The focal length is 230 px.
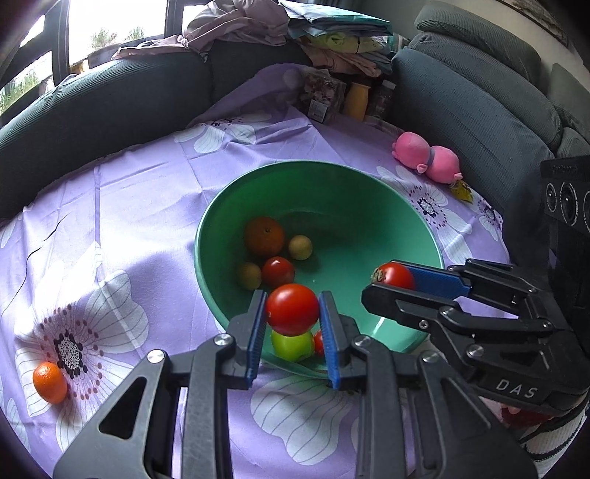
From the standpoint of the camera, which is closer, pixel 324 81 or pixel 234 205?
pixel 234 205

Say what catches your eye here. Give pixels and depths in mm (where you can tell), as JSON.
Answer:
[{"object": "red tomato", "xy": [292, 308], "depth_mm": 104}, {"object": "pink plush toy", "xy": [428, 157], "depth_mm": 426}, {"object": "small orange", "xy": [50, 381]}, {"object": "green bowl", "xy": [406, 217], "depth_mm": 211}, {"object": "green tomato", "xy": [291, 346], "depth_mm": 158}, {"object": "yellow bottle", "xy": [356, 101], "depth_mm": 560}]

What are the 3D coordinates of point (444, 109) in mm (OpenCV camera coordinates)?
(433, -384, 472)

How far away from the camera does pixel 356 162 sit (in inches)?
15.97

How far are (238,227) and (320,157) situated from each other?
23.6cm

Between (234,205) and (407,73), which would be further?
(407,73)

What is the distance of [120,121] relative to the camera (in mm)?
317

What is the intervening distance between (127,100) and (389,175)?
0.577m

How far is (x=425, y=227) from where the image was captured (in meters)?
0.191

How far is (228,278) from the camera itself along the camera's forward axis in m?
0.193

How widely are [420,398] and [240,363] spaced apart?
0.209ft

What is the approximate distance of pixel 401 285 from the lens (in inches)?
4.62

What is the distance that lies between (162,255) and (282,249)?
12.5cm

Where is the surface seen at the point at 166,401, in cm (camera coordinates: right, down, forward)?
(-4.2, 5.3, 5.1)

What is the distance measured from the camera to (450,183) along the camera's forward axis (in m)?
0.447

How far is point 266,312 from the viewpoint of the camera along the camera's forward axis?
4.17 inches

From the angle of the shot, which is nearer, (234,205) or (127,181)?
(234,205)

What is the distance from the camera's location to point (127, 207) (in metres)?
0.249
